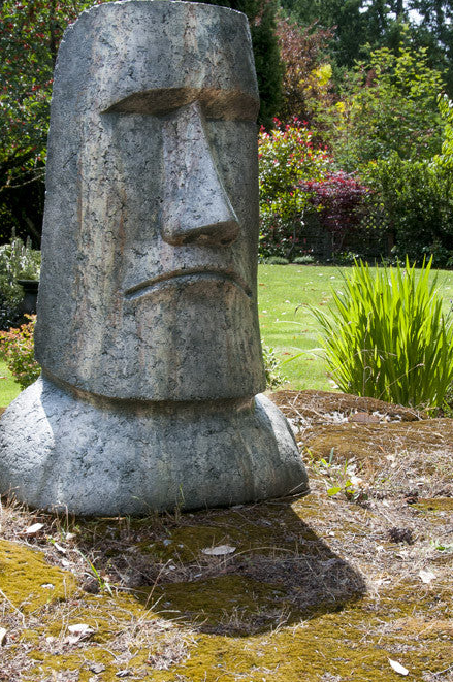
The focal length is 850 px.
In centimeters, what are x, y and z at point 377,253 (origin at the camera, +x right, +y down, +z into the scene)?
(373, -216, 2125)

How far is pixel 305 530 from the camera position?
303 centimetres

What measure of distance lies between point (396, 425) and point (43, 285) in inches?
83.0

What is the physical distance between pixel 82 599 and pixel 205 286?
1.14m

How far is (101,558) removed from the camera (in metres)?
2.73

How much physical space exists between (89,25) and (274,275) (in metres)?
12.3

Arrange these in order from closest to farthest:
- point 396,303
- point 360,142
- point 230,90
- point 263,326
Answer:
point 230,90 < point 396,303 < point 263,326 < point 360,142

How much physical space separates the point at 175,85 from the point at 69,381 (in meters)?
1.08

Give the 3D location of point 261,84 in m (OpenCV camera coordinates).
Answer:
(0.89, -6.39, 21.88)

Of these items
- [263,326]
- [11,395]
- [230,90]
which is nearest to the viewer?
[230,90]

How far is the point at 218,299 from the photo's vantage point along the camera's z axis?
9.99 feet

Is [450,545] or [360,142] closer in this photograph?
[450,545]

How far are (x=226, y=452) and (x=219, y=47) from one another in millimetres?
1411

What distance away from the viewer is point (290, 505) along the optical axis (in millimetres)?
3284

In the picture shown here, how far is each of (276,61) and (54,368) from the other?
20.1 meters

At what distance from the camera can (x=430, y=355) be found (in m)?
5.01

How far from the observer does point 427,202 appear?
793 inches

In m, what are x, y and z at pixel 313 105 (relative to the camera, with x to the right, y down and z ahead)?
(2.51, -6.75, 25.13)

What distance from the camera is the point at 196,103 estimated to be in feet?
9.73

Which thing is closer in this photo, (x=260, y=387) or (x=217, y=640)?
(x=217, y=640)

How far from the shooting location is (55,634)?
2.27 metres

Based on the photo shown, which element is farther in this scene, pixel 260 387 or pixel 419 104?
pixel 419 104

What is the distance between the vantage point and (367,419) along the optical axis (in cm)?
465
